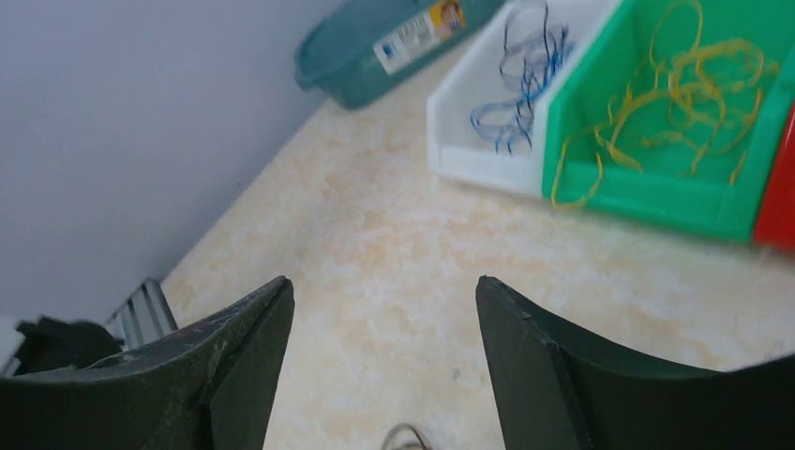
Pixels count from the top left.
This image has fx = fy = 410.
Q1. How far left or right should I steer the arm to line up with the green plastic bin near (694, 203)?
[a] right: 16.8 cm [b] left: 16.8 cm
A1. [a] right: 16.8 cm

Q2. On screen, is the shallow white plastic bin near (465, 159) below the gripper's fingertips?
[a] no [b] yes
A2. [a] no

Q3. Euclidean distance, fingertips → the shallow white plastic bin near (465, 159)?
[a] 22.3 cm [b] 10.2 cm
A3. [a] 22.3 cm

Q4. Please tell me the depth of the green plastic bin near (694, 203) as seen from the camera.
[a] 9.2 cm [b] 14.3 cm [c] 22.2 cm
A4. [c] 22.2 cm

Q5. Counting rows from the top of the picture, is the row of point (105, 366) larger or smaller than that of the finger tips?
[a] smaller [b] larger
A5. [b] larger

